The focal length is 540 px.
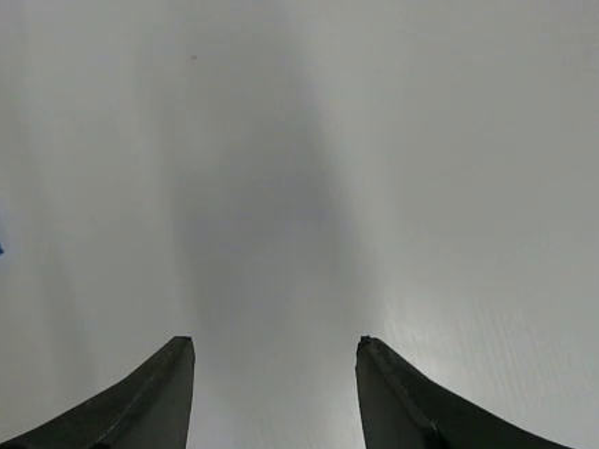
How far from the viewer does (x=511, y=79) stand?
13.59 inches

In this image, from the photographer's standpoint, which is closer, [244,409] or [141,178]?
[244,409]

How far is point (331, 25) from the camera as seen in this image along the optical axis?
1.175 feet

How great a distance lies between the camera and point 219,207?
0.348 m

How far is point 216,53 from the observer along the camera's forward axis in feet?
1.185

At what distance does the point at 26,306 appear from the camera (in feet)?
1.146

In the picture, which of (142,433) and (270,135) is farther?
(270,135)

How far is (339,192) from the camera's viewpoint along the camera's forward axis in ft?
1.129

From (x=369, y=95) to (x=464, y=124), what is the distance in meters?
0.061

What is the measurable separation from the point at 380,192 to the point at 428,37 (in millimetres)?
102

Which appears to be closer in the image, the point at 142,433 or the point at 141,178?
the point at 142,433

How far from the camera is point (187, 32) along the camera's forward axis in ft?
1.196

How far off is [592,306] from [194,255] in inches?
9.66

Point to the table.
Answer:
(453, 141)

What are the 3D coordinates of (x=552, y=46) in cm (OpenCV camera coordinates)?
(15.6, -10.9, 34.6)

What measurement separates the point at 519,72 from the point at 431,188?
9.0 centimetres

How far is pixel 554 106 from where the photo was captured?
0.341 metres

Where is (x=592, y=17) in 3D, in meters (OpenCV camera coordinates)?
(0.180, -0.127, 0.346)
